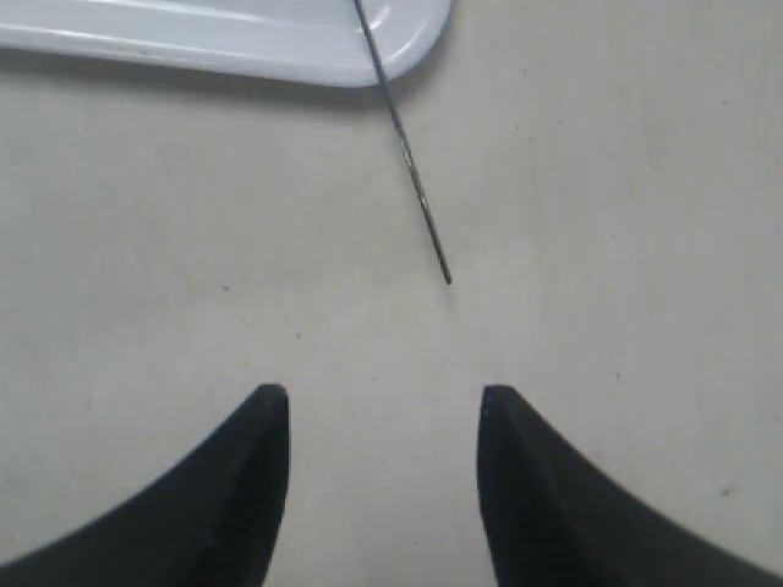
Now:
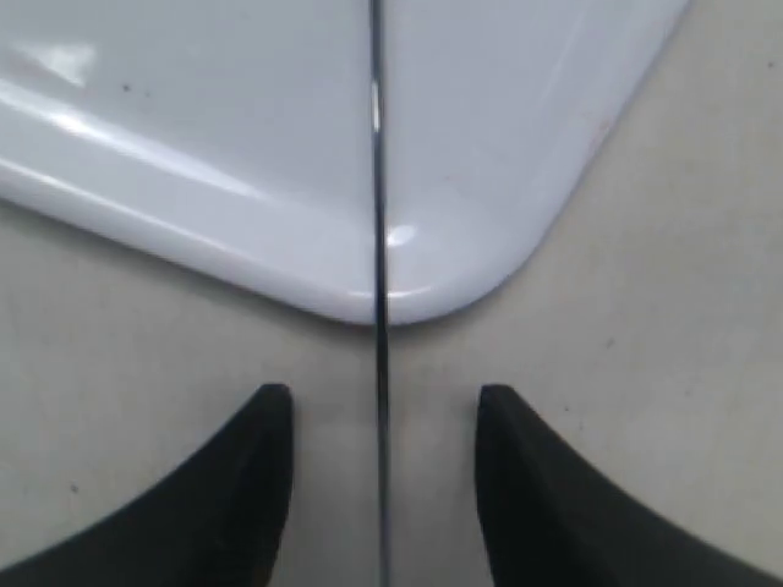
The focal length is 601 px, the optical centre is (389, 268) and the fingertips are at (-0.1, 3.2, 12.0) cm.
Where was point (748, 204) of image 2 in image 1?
out of view
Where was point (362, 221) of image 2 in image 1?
[351, 21]
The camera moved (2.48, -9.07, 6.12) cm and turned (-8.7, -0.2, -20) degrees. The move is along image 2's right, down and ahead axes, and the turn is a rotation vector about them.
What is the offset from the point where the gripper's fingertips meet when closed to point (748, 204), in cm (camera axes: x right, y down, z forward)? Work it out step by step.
In image 1: out of view, so can't triangulate
Depth by eye: about 11.8 cm
Right of the camera: about 6.9 cm
Down from the camera: about -1.2 cm
From the fingertips = (right, down, depth) - fingertips = (6.9, -1.2, 11.8) - (-0.1, 3.2, 12.0) = (7.0, -4.4, -0.2) cm
Between the fingers? no
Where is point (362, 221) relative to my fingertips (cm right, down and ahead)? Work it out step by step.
In image 1: (351, 21)
Lens distortion: small
Corrected for the turn = (351, 21) rotated by (8.7, 0.2, 20) degrees = (460, -89)
Disparity in y = -89 - 221 = -310 px
Pixels from centre = -89 - 268 = -357 px
Depth = (focal length * move down - pixels from centre * move ahead) / disparity = (601 * (-9.07) - (-357) * 6.12) / (-310) = (-5451.07 - (-2184.84)) / (-310) = -3266.23 / (-310) = 10.5 cm
Right of the camera = (x - centre x) * depth / focal length = (362 - 389) * 10.5 / 601 = -0.5 cm
Down from the camera = (y - centre y) * depth / focal length = (221 - 268) * 10.5 / 601 = -0.8 cm
From the fingertips = (right, down, depth) - fingertips = (-0.5, -0.8, 10.5) - (-0.1, 3.2, 12.0) = (-0.4, -4.0, -1.5) cm
Between the fingers? no
